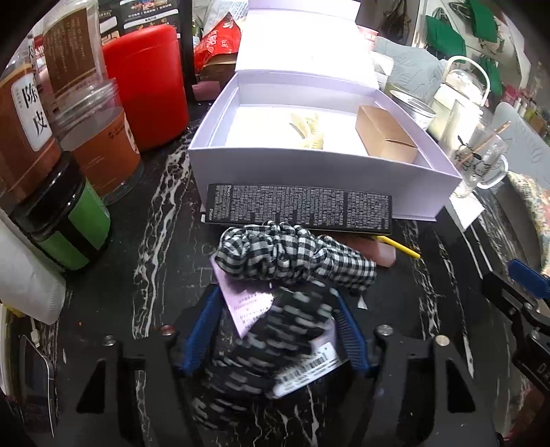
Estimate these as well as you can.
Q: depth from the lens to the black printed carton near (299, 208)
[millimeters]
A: ~120 mm.
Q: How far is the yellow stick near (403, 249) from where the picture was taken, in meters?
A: ~0.129 m.
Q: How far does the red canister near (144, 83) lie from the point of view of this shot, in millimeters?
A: ~146 mm.
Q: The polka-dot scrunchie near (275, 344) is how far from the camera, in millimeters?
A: ~85 mm.
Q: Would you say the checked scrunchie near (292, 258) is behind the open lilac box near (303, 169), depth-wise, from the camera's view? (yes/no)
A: No.
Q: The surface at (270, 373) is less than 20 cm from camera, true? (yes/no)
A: Yes.
